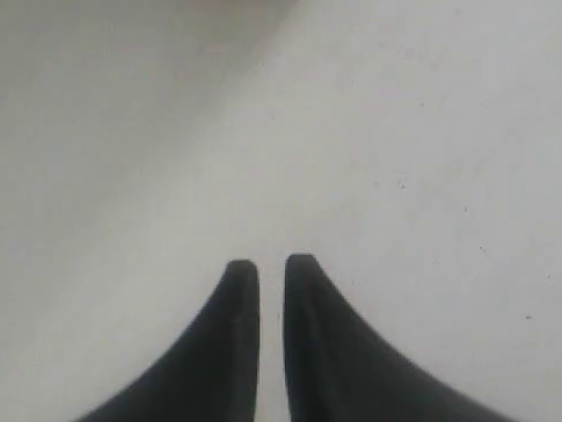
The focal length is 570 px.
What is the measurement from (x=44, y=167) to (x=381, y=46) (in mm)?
242

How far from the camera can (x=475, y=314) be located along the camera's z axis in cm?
35.2

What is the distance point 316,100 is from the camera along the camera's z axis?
36.6cm

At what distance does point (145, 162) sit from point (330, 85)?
134 millimetres

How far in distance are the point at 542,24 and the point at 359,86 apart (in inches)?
4.42

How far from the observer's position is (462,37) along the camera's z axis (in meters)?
0.35

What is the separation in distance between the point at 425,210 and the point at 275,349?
130 millimetres

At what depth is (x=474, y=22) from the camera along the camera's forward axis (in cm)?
35.2

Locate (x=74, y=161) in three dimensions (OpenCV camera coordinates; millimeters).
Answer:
(-142, -34, 390)

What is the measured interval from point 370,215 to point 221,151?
0.10 metres

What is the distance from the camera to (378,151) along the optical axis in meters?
0.36

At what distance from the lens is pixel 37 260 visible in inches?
15.51

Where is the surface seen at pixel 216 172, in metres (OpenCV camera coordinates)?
(-0.043, -0.026, 0.375)

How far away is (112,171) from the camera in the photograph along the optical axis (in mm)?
386

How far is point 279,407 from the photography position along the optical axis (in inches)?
14.52

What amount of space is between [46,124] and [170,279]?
14.0 cm

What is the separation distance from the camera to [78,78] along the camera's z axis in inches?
15.35

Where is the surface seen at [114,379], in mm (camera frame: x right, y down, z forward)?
(-112, 113, 386)
